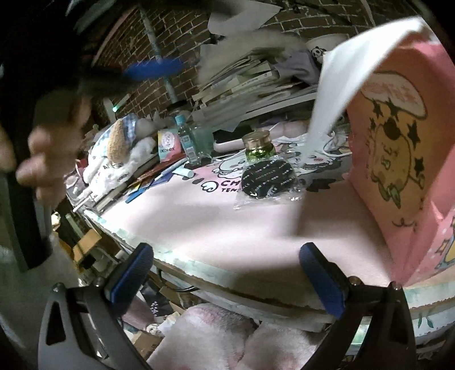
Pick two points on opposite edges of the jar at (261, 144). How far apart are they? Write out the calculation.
Real span: about 4.0 cm
Endpoints: (245, 148), (271, 142)
Span in the image = sqrt((271 - 245)^2 + (148 - 142)^2) = 27 px
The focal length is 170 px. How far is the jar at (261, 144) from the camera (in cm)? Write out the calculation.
Distance from the camera = focal length * real span / span in the image = 170 * 4.0 / 27 = 25.2 cm
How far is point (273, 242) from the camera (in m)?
0.14
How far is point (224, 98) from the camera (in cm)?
37.7
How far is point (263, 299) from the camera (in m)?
0.10
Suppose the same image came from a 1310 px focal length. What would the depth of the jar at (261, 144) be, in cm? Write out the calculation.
Distance from the camera = focal length * real span / span in the image = 1310 * 4.0 / 27 = 194.1 cm
